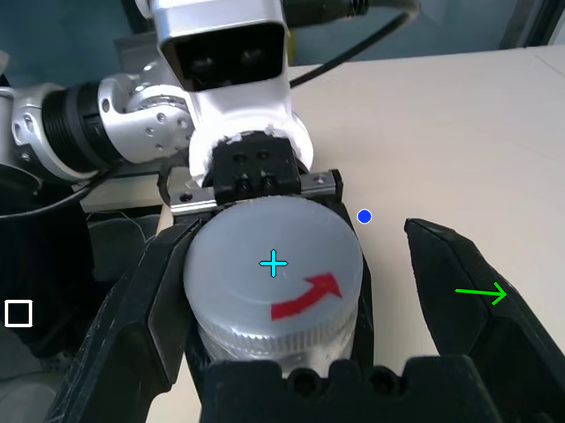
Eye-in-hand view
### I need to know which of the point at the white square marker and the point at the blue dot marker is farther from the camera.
point at the white square marker

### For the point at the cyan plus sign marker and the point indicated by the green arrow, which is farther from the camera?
point at the cyan plus sign marker

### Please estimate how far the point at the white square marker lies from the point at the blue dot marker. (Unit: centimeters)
75.4

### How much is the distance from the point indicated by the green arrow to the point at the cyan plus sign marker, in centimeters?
5.9

